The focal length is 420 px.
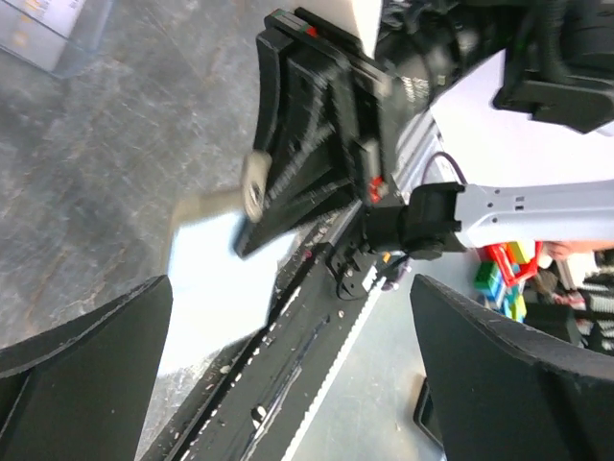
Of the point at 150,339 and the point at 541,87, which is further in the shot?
the point at 541,87

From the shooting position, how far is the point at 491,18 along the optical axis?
0.762ft

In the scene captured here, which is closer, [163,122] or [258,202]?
[258,202]

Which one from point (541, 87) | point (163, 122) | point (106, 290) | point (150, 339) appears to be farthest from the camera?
point (163, 122)

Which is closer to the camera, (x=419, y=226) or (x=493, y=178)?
(x=419, y=226)

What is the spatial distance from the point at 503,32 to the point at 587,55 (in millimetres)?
47

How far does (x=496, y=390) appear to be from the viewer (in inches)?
3.45

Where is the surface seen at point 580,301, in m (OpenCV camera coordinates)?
(2.364, 0.610, 3.615)

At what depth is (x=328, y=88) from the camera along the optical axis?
190 millimetres

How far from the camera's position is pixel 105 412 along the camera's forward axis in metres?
0.094

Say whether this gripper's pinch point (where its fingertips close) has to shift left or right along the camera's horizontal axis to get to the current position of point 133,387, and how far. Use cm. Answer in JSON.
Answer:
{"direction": "left", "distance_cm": 4.1}

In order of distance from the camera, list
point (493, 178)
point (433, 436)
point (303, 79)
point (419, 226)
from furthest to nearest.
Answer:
1. point (493, 178)
2. point (433, 436)
3. point (419, 226)
4. point (303, 79)

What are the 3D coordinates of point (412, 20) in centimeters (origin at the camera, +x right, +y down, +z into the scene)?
(5.5, -11.0, 22.0)

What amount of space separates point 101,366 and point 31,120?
292 mm

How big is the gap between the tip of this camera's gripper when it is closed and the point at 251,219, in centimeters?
9.5

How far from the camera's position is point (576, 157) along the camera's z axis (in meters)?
0.697

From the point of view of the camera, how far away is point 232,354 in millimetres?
430

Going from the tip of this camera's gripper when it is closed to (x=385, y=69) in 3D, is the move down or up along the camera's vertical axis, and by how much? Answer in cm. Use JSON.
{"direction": "up", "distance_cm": 9.0}

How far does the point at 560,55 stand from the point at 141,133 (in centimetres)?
31.9

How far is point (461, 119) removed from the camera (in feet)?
2.476

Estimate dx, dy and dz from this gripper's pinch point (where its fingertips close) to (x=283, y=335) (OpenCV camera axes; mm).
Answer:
(-21, 102, 329)

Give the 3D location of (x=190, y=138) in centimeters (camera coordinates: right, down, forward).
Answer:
(-11.5, -9.0, 40.6)

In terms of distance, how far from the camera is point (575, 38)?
0.216 m

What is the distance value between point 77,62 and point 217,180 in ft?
0.518

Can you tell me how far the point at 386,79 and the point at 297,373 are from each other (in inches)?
15.06

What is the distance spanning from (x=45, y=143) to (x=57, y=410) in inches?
11.83

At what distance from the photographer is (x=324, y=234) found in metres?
0.551
